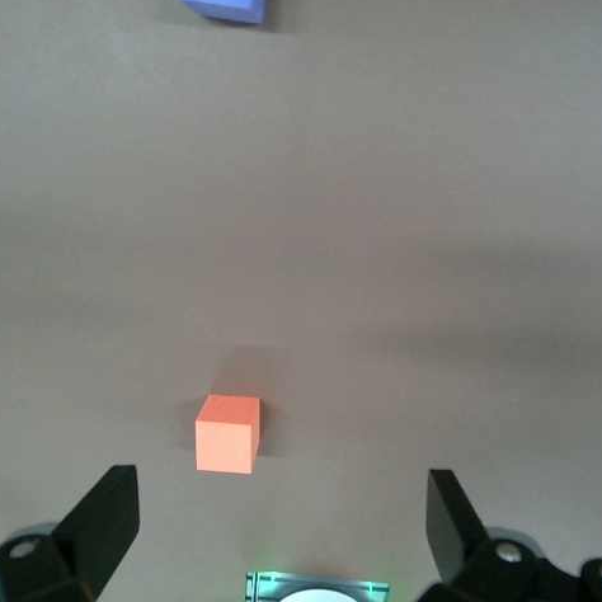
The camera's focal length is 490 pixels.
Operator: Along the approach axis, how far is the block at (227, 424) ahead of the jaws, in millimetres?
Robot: 352 millimetres
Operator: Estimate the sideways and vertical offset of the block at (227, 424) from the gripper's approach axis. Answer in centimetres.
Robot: 8.4 centimetres to the left and 11.6 centimetres down
